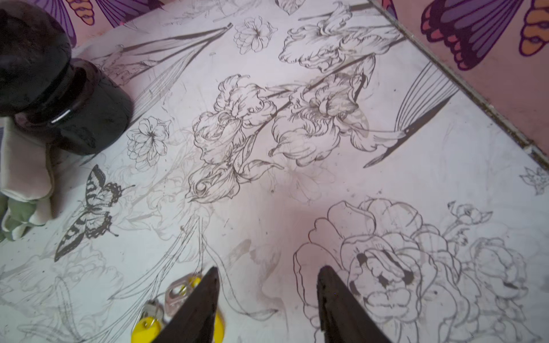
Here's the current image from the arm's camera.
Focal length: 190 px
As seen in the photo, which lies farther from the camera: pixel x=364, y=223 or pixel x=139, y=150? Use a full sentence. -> Of the two, pixel x=364, y=223 and pixel x=139, y=150, the farther is pixel x=139, y=150.
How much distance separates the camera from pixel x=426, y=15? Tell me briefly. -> The depth at pixel x=426, y=15 is 0.221 meters.
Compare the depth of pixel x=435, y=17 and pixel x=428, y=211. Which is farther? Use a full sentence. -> As for pixel x=435, y=17 and pixel x=428, y=211, the farther away is pixel x=435, y=17.
